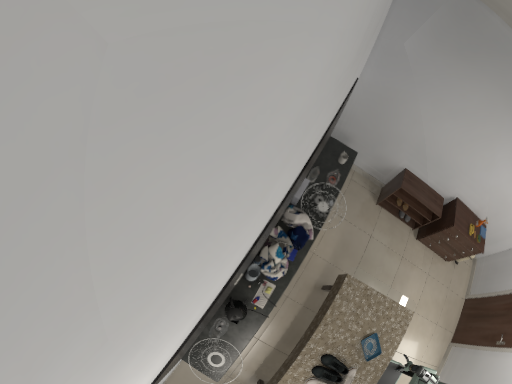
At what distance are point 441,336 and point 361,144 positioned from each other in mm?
3233

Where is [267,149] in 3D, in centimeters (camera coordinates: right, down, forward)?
(1.5, -5.4, 27.6)

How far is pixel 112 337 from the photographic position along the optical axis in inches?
5.50

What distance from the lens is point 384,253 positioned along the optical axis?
248.9 cm

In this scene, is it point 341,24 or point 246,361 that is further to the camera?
point 246,361

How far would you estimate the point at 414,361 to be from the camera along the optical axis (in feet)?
6.035

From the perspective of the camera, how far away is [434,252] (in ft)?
8.148

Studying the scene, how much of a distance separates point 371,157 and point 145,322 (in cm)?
294.4

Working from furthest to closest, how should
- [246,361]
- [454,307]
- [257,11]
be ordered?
[454,307] > [246,361] > [257,11]

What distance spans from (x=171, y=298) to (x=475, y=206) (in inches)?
132.88

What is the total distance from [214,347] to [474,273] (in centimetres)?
417.1

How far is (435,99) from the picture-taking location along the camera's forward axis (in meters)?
1.423

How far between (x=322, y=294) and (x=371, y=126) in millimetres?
2030

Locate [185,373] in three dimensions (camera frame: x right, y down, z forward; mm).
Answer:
(-819, 2109, 1834)

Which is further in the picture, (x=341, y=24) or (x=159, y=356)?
(x=159, y=356)

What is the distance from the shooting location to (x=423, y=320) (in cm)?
208.7

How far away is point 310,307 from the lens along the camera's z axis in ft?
7.304

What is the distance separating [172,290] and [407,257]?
3.249 m

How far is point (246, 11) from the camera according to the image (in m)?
0.084

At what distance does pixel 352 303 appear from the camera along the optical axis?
1.574 m

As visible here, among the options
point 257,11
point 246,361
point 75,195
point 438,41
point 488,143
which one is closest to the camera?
point 75,195

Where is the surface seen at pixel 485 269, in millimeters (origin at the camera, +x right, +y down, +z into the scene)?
(3796, 1282, 2006)

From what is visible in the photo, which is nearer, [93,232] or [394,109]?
[93,232]
